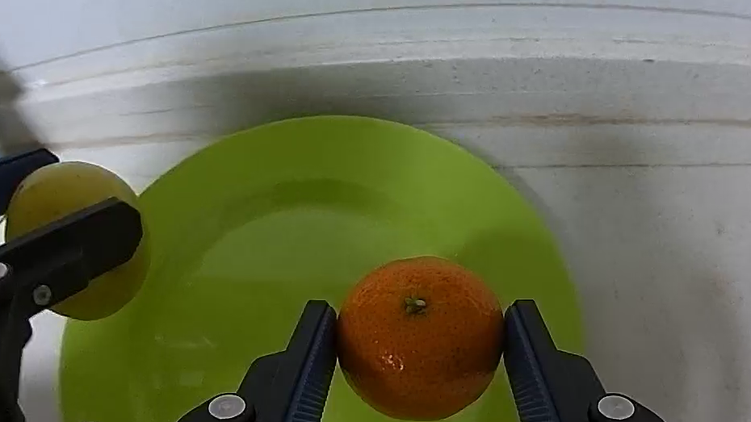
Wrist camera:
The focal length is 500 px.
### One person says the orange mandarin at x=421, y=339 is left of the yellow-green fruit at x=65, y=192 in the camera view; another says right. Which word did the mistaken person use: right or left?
Left

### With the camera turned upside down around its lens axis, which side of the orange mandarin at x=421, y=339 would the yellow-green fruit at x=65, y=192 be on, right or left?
Right

